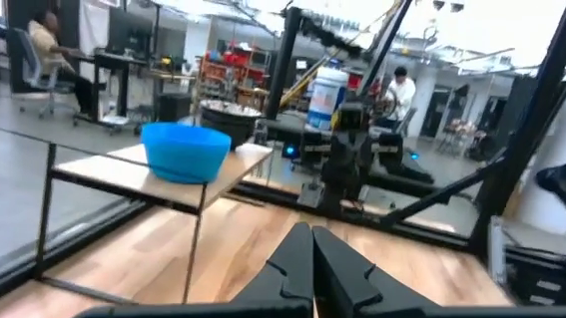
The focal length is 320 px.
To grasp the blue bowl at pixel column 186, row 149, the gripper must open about 105mm.
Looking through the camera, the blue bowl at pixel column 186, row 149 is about 417mm away.
